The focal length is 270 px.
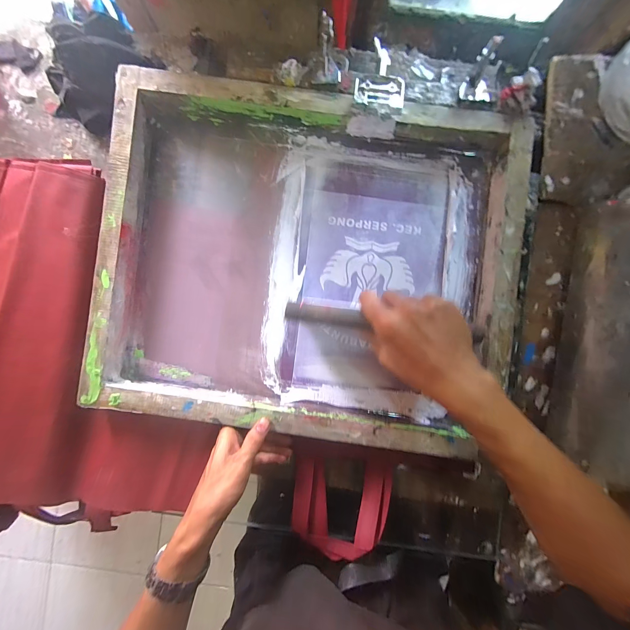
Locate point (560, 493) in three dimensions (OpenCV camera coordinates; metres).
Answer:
(0.205, 0.149, 0.226)

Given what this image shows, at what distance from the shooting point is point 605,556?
0.217 metres

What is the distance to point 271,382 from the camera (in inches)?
15.65

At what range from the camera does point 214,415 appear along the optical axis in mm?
358

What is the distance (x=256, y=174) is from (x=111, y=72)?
233 millimetres

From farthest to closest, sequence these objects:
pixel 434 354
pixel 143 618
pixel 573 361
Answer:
pixel 573 361, pixel 143 618, pixel 434 354

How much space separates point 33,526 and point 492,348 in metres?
1.563

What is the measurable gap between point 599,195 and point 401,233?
283 mm

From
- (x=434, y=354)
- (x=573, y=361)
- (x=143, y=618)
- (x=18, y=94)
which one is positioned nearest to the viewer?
(x=434, y=354)

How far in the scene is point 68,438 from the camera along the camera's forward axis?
0.371 metres

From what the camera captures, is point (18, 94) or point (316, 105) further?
point (18, 94)

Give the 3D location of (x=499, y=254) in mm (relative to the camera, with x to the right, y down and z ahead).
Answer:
(243, -80, 357)

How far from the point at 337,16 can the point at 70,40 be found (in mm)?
364

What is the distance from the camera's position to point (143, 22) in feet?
1.486

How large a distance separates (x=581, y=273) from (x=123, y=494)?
0.702 meters

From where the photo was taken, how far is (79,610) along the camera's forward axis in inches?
39.88

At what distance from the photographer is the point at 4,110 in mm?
407

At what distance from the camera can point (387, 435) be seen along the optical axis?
0.356 metres

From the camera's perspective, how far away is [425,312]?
0.257m

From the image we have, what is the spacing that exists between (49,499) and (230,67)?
66.2cm

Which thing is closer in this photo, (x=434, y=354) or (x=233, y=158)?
(x=434, y=354)

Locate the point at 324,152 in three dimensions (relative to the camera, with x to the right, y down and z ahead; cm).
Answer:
(1.5, -23.9, 39.9)

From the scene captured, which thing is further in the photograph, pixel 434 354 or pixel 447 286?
pixel 447 286
